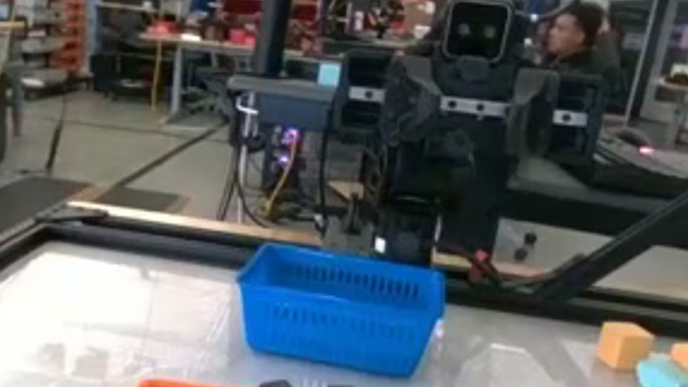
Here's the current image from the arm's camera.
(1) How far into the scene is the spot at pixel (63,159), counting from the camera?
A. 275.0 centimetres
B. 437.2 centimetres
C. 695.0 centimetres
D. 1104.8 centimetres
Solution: B. 437.2 centimetres
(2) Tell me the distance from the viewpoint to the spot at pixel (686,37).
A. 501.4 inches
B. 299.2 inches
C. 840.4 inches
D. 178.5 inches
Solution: D. 178.5 inches
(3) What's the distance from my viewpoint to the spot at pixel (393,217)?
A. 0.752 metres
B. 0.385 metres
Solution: A. 0.752 metres
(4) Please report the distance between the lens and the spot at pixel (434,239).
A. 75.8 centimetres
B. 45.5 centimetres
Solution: A. 75.8 centimetres
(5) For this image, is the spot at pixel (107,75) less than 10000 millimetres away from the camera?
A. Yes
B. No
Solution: A. Yes
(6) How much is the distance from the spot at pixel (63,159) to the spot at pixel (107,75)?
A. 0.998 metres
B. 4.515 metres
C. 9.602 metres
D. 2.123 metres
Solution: A. 0.998 metres
